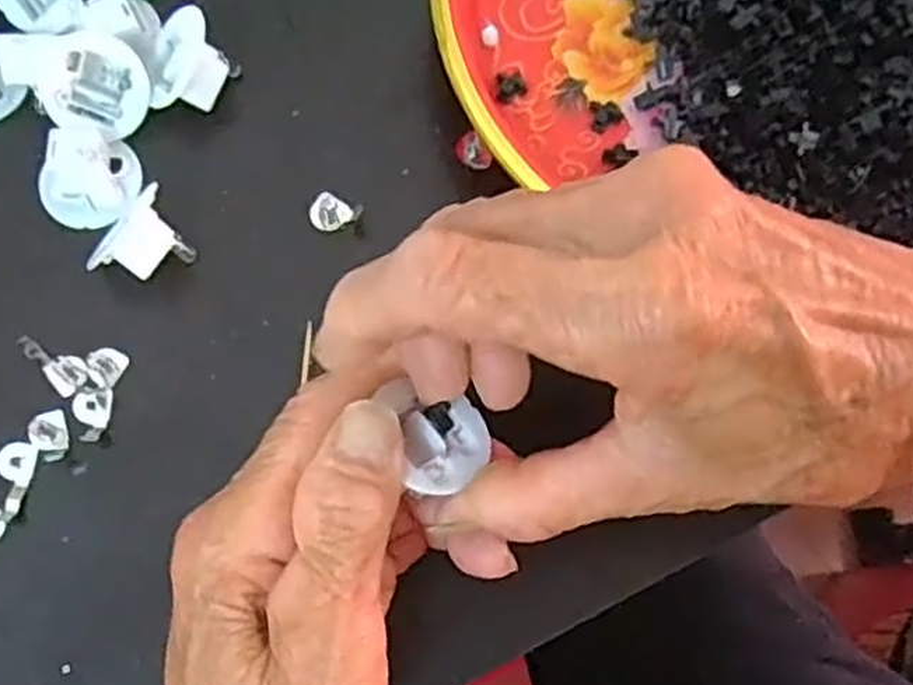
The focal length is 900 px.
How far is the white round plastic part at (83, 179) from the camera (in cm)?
28.6
